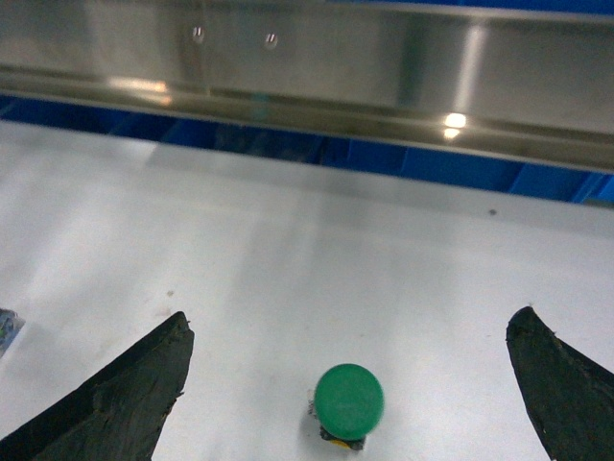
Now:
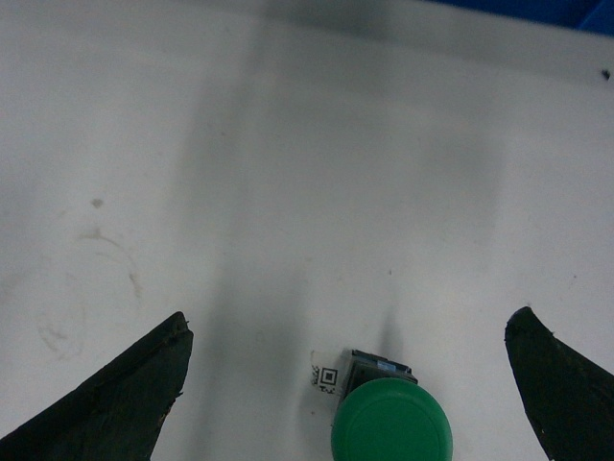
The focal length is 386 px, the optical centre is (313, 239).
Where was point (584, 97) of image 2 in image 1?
[482, 226]
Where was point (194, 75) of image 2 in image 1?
[237, 218]
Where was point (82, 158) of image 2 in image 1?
[163, 267]
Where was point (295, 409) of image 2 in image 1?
[296, 432]
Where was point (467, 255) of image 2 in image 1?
[414, 324]
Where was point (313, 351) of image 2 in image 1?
[309, 390]
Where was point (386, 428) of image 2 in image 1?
[344, 387]
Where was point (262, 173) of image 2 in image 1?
[278, 274]
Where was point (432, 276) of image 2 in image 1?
[390, 337]
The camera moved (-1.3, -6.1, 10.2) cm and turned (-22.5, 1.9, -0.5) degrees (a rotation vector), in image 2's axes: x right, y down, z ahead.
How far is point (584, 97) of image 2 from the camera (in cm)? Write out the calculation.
Same point in image 1: (482, 226)
Lens distortion: small
Corrected for the turn = (482, 226) rotated by (22.5, -1.9, 0.5) degrees = (483, 67)
Parallax in x = 483 - 584 = -101 px
Pixels from centre = 483 - 313 = 170 px
Depth = (focal length * move right - pixels from centre * move ahead) / parallax = (386 * (-1.3) - 170 * 10.2) / (-101) = (-501.8 - 1734) / (-101) = -2235.8 / (-101) = 22.1 cm
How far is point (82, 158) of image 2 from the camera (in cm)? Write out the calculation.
Same point in image 1: (163, 267)
Lens distortion: small
Corrected for the turn = (163, 267) rotated by (22.5, -1.9, 0.5) degrees = (140, 109)
Parallax in x = 140 - 82 = 58 px
Pixels from centre = 140 - 313 = -173 px
Depth = (focal length * move right - pixels from centre * move ahead) / parallax = (386 * (-1.3) - (-173) * 10.2) / 58 = (-501.8 - (-1764.6)) / 58 = 1262.8 / 58 = 21.8 cm
